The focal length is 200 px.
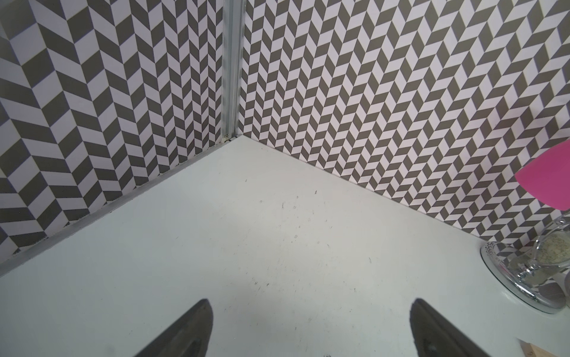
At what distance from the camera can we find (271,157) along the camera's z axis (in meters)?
0.499

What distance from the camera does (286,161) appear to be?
1.664ft

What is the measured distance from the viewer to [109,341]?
179 millimetres

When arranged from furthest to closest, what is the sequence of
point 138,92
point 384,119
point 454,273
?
1. point 384,119
2. point 454,273
3. point 138,92

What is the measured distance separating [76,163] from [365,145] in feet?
1.691

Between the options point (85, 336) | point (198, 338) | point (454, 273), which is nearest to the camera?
point (198, 338)

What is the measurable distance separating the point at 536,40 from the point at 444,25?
14.9 cm

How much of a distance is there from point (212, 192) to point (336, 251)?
236mm

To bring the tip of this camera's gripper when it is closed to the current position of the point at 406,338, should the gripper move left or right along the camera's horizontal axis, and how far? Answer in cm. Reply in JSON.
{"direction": "right", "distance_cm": 13.0}

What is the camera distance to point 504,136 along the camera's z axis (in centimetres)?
41.8

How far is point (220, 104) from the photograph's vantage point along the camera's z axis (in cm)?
50.2

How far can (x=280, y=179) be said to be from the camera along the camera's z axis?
441mm

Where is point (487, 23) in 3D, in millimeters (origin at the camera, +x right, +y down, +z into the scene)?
(309, -280, 342)

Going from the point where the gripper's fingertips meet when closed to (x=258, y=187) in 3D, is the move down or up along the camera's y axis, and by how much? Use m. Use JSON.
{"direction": "up", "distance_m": 0.065}

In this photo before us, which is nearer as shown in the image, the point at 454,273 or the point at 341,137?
the point at 454,273

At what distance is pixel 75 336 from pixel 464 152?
2.158 ft

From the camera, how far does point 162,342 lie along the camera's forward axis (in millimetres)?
67

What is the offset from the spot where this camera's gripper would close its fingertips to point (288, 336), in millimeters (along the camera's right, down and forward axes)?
(-20, 96, 129)

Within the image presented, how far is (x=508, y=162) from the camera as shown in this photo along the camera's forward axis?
0.439 meters

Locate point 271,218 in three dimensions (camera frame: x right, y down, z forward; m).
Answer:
(-0.061, 0.038, 0.347)

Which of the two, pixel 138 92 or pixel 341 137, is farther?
pixel 341 137

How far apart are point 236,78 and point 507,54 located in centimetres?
54.0

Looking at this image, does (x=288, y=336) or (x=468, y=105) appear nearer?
(x=288, y=336)

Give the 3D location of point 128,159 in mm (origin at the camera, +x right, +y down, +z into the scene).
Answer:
(-301, -56, 335)

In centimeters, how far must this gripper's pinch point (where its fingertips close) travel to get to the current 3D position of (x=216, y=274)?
19.7

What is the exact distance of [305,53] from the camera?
1.394 feet

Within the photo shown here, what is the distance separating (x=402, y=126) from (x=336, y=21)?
0.792 ft
